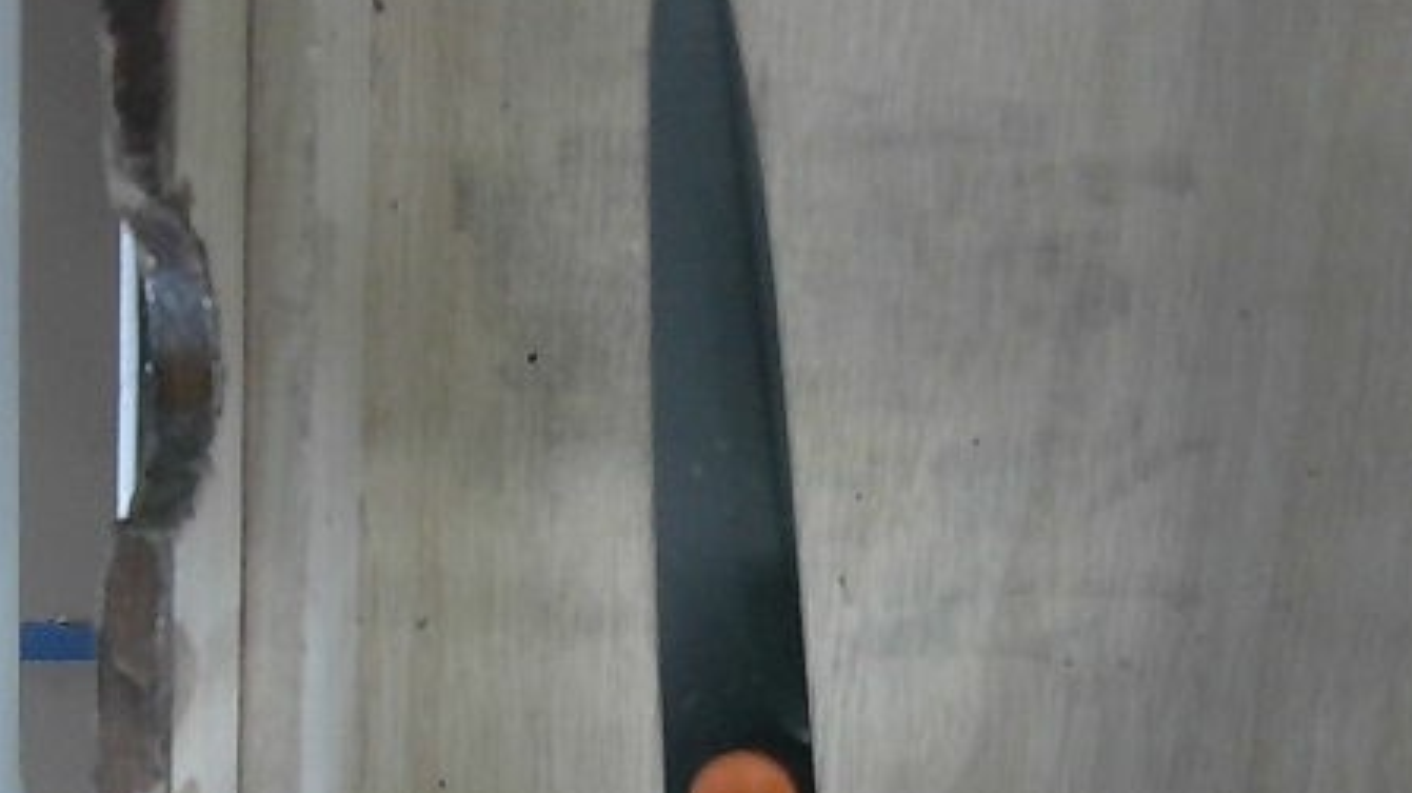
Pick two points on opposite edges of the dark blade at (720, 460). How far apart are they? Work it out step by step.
Physical size ≈ 1.2 cm
Opposite edges: (654, 467), (787, 455)
Size in pixels = √((787 − 654)² + (467 − 455)²) = 134 px
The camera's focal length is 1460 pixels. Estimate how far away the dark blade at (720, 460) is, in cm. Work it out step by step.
Distance = focal length × physical size / size in pixels = 1460 × 1.2 / 134 = 13.1 cm
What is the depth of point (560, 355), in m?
0.239
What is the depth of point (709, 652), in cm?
12.8
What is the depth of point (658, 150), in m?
0.127
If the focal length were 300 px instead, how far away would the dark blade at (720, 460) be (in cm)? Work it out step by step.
Distance = focal length × physical size / size in pixels = 300 × 1.2 / 134 = 2.7 cm
